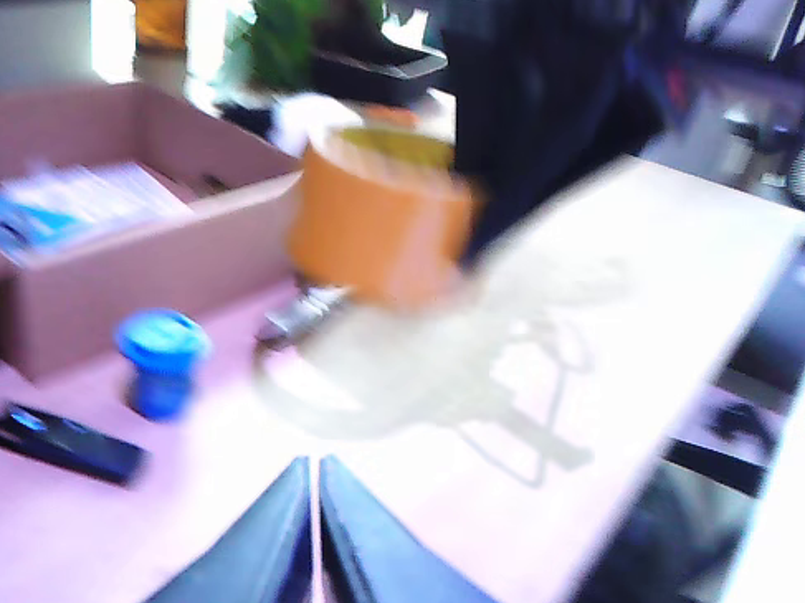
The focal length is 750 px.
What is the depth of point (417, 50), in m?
0.828
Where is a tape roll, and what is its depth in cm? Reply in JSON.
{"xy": [385, 215], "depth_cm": 25.6}
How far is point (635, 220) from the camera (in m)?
0.626
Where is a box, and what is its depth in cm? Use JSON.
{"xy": [131, 250], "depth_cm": 35.7}
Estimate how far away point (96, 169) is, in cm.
56.3
